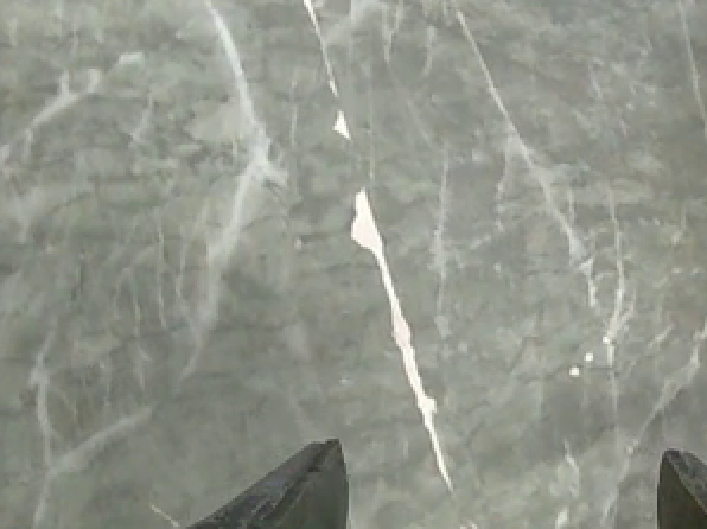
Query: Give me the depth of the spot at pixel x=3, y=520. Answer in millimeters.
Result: 218
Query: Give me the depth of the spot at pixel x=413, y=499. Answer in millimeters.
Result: 272
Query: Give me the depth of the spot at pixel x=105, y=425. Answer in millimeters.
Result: 239
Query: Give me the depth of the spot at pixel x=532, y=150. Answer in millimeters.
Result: 365
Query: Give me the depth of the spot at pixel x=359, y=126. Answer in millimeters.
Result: 323
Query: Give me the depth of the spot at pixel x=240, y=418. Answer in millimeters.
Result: 257
